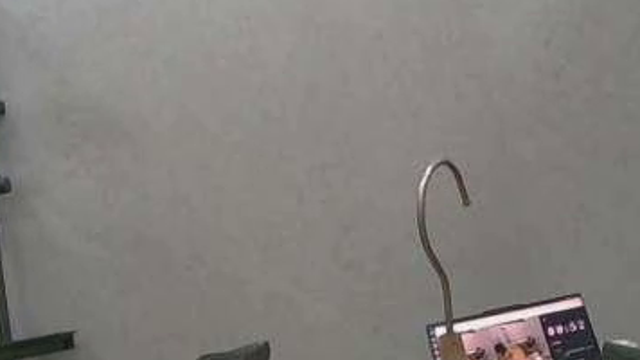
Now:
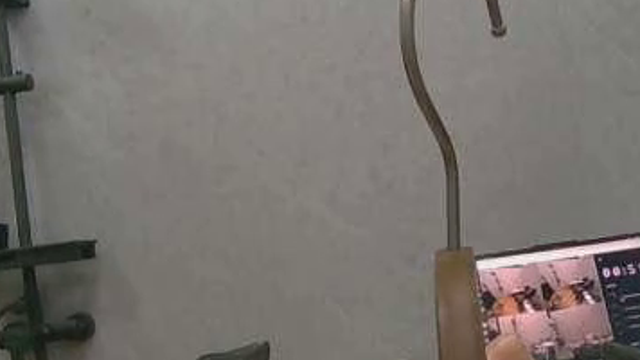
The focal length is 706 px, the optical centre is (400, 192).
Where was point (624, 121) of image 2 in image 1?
[557, 193]
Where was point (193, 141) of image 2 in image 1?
[165, 232]
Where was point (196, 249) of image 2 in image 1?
[172, 333]
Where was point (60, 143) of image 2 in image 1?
[37, 240]
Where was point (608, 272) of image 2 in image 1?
[552, 331]
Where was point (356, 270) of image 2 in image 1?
[324, 344]
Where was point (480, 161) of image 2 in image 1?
[432, 236]
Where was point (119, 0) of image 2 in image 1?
[91, 105]
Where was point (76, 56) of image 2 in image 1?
[51, 158]
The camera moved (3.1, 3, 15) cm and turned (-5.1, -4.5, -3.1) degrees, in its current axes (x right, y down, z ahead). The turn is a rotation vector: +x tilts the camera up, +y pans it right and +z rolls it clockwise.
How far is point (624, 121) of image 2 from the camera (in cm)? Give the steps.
Same point in image 1: (557, 193)
Lens distortion: small
With the camera's turn undone = (557, 193) rotated by (5.1, 4.5, 3.1) degrees = (618, 140)
Shift in y = 140 - 121 = 19 px
Pixels from centre = 140 - 192 = -52 px
Depth = (focal length * move down - pixels from centre * move ahead) / shift = (706 * 3 - (-52) * 15) / 19 = (2118 - (-780)) / 19 = 2898 / 19 = 152.5 cm
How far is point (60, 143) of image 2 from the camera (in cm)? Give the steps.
Same point in image 1: (37, 240)
Lens distortion: small
With the camera's turn undone = (37, 240) rotated by (5.1, 4.5, 3.1) degrees = (104, 159)
Shift in x = 104 - 60 = 44 px
Pixels from centre = 104 - 400 = -296 px
Depth = (focal length * move right - pixels from centre * move ahead) / shift = (706 * 3.1 - (-296) * 15) / 44 = (2188.6 - (-4440)) / 44 = 6628.6 / 44 = 150.7 cm
